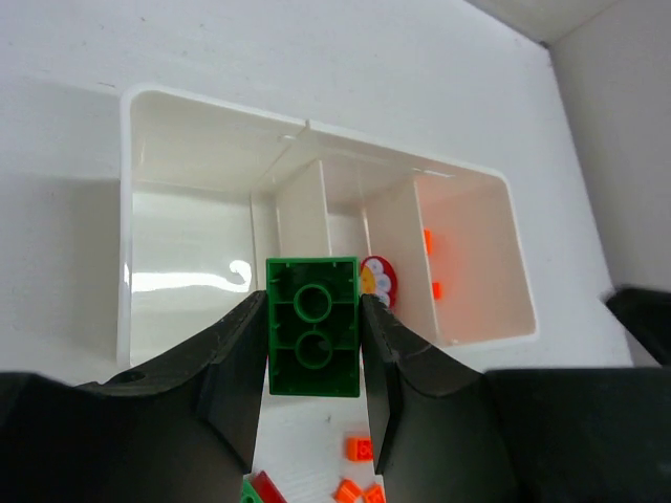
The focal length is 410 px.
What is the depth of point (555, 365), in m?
0.489
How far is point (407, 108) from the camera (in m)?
0.445
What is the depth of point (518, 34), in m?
0.662
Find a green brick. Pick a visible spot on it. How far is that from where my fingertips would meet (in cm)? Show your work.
Where the fingertips would meet: at (321, 302), depth ≈ 14.9 cm
Green brick: at (312, 292), depth ≈ 14.1 cm
Ahead = object depth − fingertip depth = 14.1 − 14.9 = -0.8 cm
Right of the fingertips ≈ -0.3 cm
Down from the fingertips ≈ -0.4 cm
Straight-line distance = √(ahead² + right² + down²) = √((-0.8)² + (-0.3)² + (-0.4)²) = 0.9 cm
